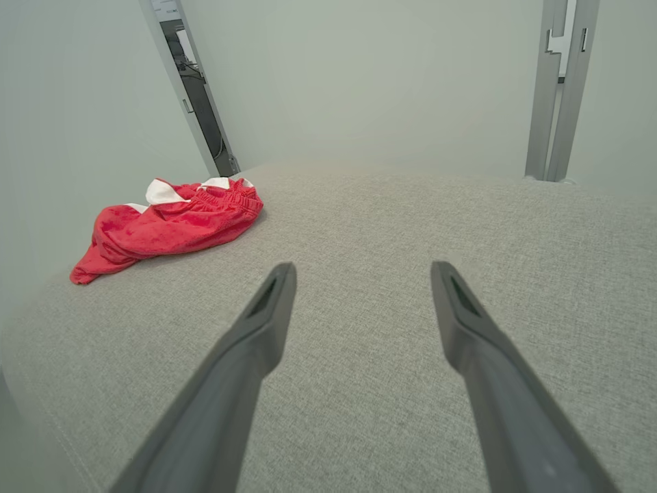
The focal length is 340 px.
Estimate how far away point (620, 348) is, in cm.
19.8
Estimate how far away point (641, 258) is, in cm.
25.6
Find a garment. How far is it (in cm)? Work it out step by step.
Pixel: (169, 226)
Edges: (92, 239), (256, 192)
Size in the image = sqrt((256 - 92)^2 + (239 - 192)^2) = 171 px
Physical size: about 20.2 cm
Distance = focal length * physical size / size in the image = 340 * 20.2 / 171 = 40.2 cm
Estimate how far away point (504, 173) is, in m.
0.732
